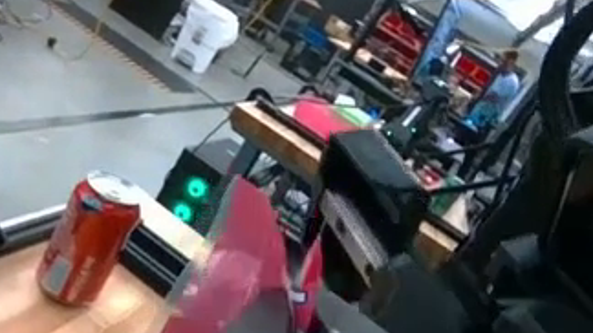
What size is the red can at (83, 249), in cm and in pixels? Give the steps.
Real size ≈ 13.1 cm
Edges: (59, 300), (120, 177)
Apparent size = √((120 - 59)² + (300 - 177)²) = 137 px
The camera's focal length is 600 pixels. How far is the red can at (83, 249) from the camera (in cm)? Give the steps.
Depth = focal length · real size / apparent size = 600 · 13.1 / 137 = 57.4 cm
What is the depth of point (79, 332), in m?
0.554
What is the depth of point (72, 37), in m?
4.461
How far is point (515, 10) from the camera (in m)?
4.616
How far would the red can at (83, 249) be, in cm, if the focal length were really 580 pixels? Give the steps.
Depth = focal length · real size / apparent size = 580 · 13.1 / 137 = 55.5 cm
